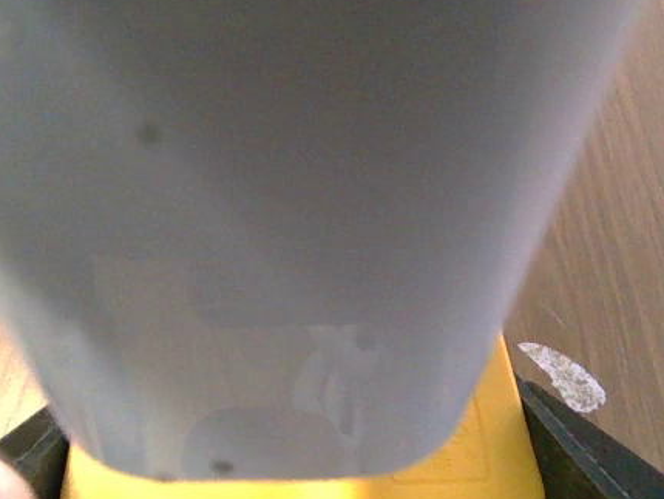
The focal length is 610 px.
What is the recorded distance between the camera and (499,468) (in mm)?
75

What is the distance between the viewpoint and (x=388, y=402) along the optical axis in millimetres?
63

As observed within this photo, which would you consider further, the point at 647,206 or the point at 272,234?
the point at 647,206

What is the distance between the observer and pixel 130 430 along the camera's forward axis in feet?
0.215

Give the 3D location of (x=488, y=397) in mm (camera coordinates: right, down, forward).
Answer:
(20, 19, 80)

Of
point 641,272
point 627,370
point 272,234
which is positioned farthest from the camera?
point 641,272

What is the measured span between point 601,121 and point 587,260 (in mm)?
76

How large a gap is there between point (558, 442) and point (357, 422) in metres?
0.026

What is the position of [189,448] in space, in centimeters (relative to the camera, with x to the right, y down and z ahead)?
(-1.6, 2.2, 6.6)

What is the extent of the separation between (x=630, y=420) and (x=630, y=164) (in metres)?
0.107

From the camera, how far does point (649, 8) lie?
309 millimetres

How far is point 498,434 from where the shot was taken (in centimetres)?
7.7

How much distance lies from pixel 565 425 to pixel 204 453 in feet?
0.142

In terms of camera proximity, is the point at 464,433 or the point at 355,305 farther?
the point at 464,433

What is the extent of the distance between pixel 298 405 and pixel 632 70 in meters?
0.276

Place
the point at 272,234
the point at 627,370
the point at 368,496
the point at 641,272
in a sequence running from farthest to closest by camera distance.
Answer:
1. the point at 641,272
2. the point at 627,370
3. the point at 368,496
4. the point at 272,234

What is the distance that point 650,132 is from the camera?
0.831 feet

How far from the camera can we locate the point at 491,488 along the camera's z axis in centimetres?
7.3

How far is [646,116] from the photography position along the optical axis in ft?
0.848

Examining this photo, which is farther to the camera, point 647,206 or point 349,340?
point 647,206

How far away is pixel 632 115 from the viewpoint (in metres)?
0.259

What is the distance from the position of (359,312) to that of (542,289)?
165mm

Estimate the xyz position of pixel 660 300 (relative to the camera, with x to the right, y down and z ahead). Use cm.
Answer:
(10.7, 1.6, 20.5)
